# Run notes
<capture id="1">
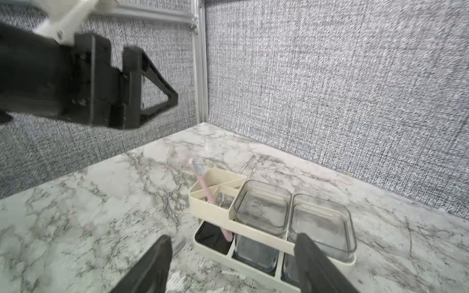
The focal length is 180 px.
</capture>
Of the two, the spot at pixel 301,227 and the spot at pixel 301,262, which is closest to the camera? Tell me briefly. The spot at pixel 301,262, by the look of it.
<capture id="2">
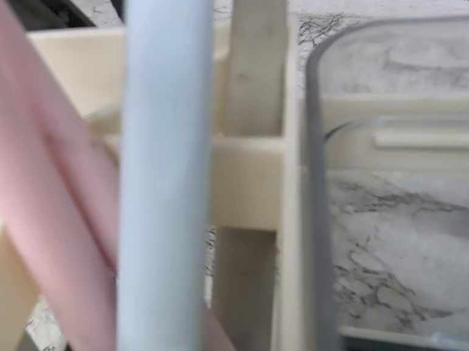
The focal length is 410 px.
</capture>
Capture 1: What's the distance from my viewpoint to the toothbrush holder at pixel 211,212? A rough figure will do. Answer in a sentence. I'd say 10 inches.
